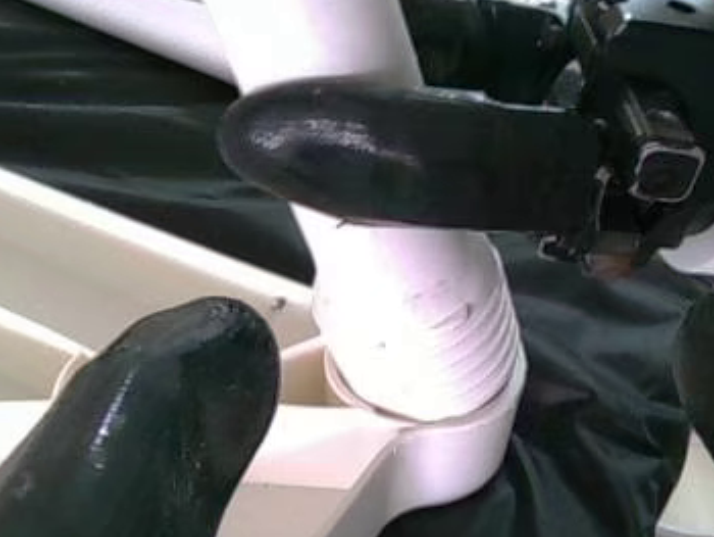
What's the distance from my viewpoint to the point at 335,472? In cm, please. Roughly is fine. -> 21 cm
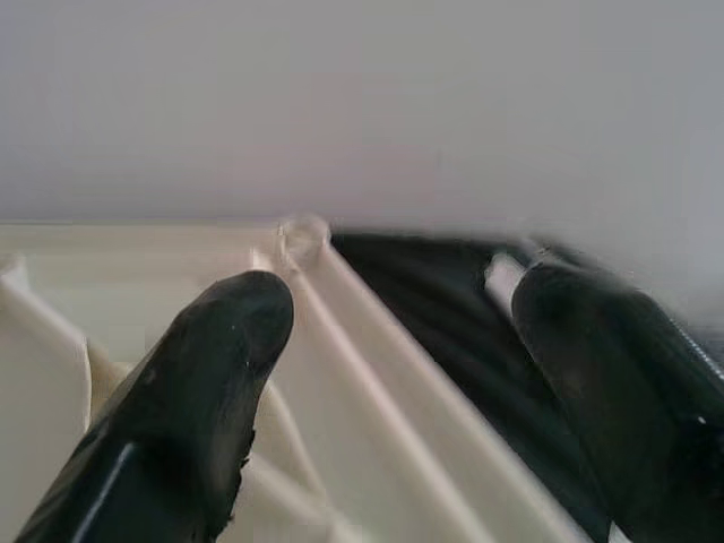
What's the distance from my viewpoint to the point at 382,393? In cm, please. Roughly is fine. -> 32 cm
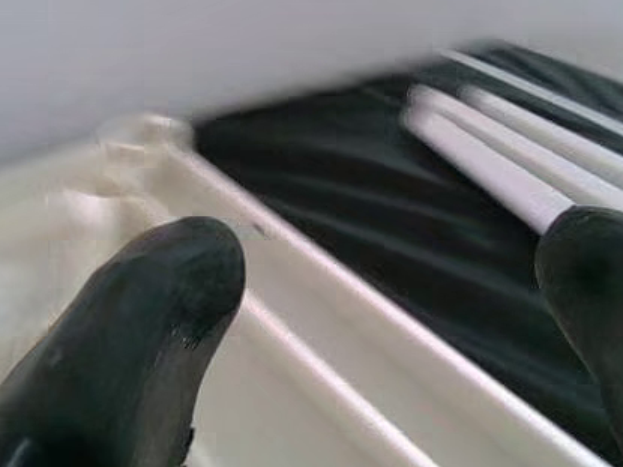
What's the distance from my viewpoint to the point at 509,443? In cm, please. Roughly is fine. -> 25 cm
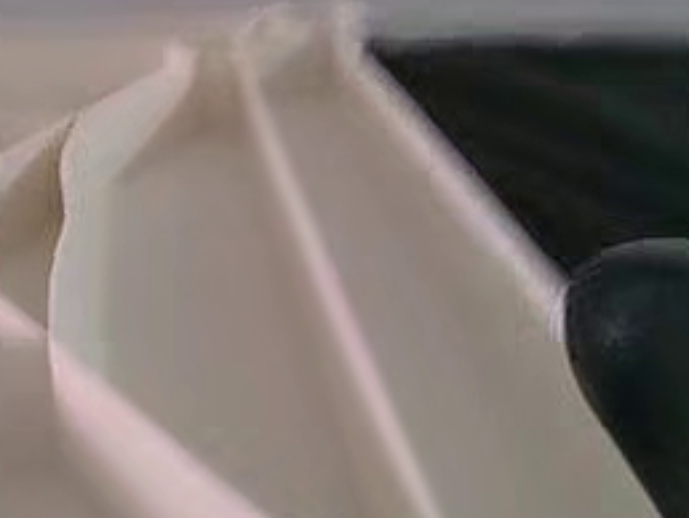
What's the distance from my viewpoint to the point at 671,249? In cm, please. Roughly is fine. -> 10 cm
